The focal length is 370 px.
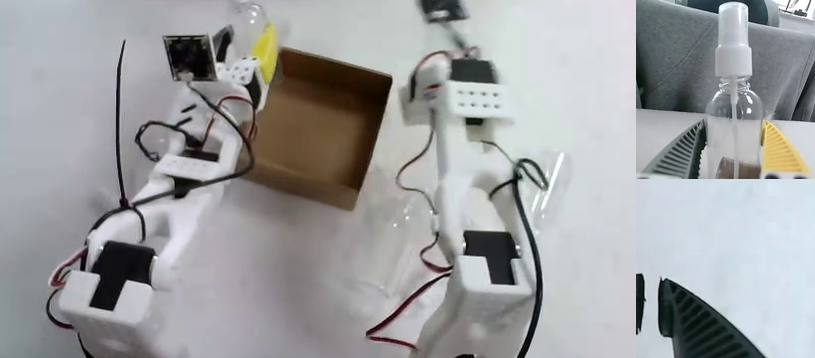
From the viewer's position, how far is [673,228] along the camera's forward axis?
18.8cm

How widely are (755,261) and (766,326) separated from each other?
35 mm

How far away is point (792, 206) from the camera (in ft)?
0.646

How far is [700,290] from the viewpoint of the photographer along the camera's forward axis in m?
0.196

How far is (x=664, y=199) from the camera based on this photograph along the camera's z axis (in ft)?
0.606

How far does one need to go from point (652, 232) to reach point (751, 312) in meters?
0.067

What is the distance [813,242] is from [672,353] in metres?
0.093

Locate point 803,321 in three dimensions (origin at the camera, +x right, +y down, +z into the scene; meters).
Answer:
(0.040, 0.027, 0.208)

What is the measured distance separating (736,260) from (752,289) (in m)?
0.017

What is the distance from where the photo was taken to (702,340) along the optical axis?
105 millimetres

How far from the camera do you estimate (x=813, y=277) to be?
0.673 feet

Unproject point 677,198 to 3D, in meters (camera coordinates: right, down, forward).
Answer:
(-0.024, -0.036, 0.186)

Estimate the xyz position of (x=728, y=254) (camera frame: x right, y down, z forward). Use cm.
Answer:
(0.1, -0.7, 19.5)

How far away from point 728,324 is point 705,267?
8.5 cm

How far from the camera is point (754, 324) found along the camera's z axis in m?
0.204

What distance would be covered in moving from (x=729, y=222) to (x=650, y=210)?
0.134 feet

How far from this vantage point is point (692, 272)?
0.636ft

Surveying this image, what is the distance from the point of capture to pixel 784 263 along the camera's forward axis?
20.1 centimetres
